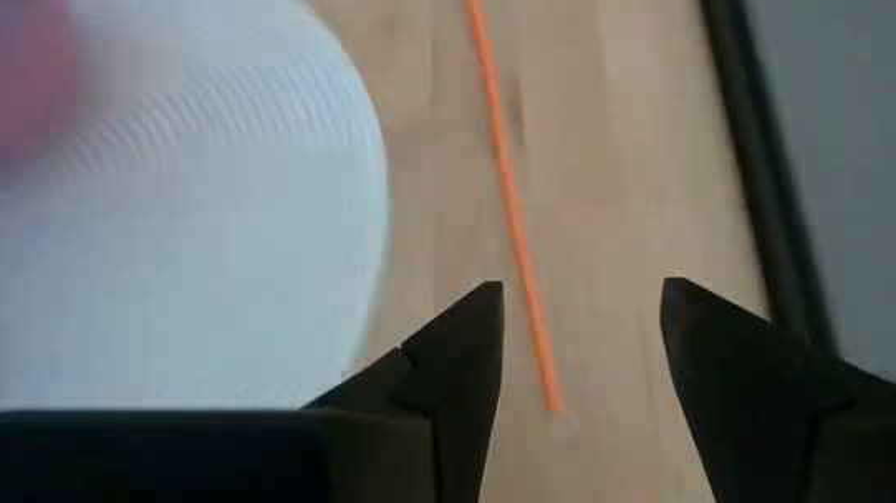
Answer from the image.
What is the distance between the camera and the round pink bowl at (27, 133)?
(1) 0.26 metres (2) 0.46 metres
1
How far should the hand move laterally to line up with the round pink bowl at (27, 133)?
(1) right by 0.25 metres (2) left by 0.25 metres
2
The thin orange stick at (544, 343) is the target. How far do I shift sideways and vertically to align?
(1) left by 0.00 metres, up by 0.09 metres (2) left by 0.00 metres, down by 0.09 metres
2
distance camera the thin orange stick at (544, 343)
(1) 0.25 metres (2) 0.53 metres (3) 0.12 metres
1
